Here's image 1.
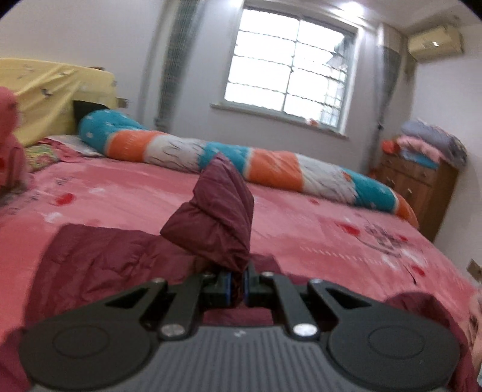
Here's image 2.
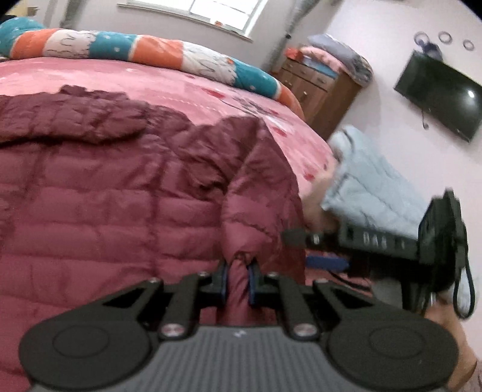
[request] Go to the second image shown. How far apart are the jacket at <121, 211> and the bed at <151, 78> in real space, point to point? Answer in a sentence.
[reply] The Euclidean distance from the jacket at <121, 211> to the bed at <151, 78> measures 22.9 in.
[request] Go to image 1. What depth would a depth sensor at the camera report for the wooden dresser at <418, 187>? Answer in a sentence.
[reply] The wooden dresser at <418, 187> is at a depth of 50.7 in.
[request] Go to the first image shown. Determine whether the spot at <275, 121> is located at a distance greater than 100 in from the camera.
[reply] Nope
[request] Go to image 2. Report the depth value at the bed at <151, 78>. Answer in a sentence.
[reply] The bed at <151, 78> lies at roughly 22.6 in from the camera.
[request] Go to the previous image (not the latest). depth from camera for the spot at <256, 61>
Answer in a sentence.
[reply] The spot at <256, 61> appears at a camera distance of 75.5 in.
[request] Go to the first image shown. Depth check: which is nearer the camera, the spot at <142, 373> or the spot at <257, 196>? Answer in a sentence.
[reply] Of the spot at <142, 373> and the spot at <257, 196>, the camera is closer to the spot at <142, 373>.
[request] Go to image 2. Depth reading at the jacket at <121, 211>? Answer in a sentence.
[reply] Along the camera's viewing axis, the jacket at <121, 211> is 7.8 in out.
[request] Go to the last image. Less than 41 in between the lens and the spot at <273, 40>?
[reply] Nope
